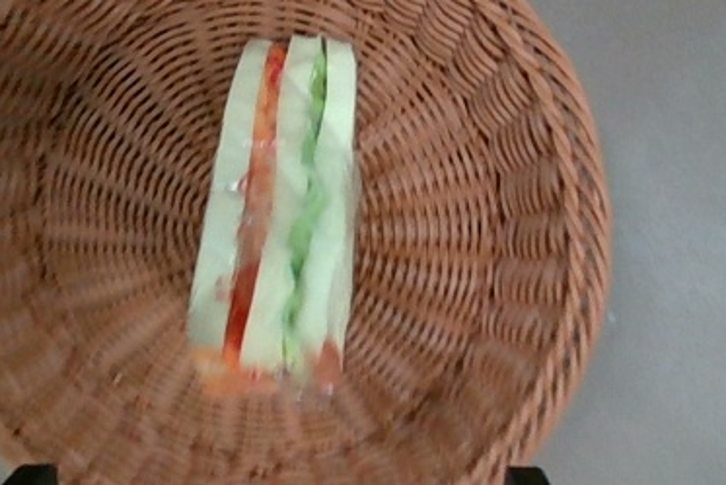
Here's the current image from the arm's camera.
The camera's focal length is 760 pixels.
[request] The sandwich at (277,226): left or right of the hand?
[reply] Going by the photo, left.
[request] Would a move to the left bring the gripper in line with the basket at (67,149)? Write 1 for yes and 0 for no.
[reply] 1
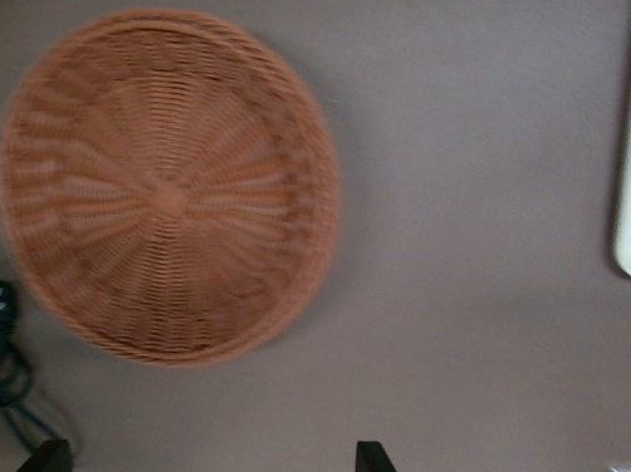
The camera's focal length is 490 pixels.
[request] The basket at (169,187): left or right of the hand?
[reply] Going by the photo, left.
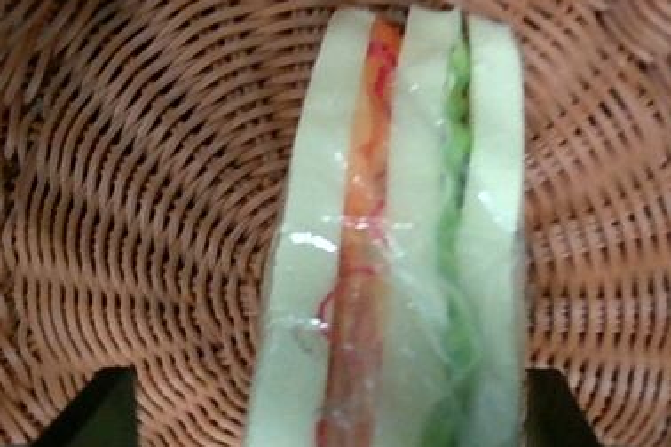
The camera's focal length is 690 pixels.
[request] The sandwich at (391,330): left or right of the hand?
[reply] Going by the photo, right.
